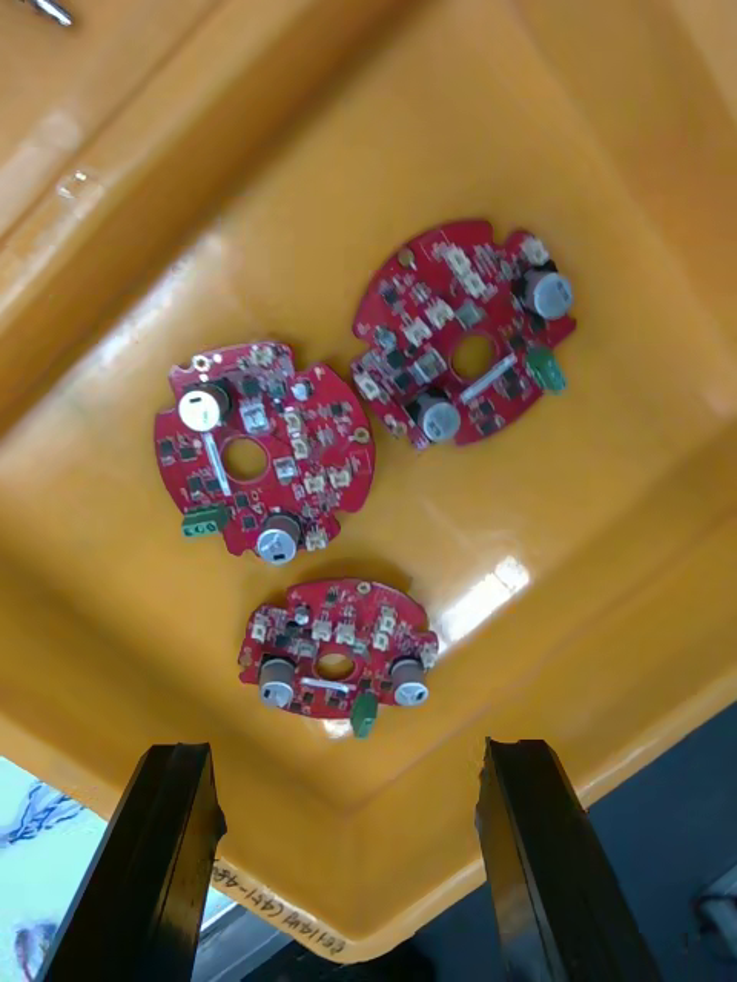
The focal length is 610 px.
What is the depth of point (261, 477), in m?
0.255
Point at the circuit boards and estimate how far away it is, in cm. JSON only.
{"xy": [264, 448], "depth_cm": 24.8}
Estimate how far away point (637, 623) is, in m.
0.291
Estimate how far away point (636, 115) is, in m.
0.207
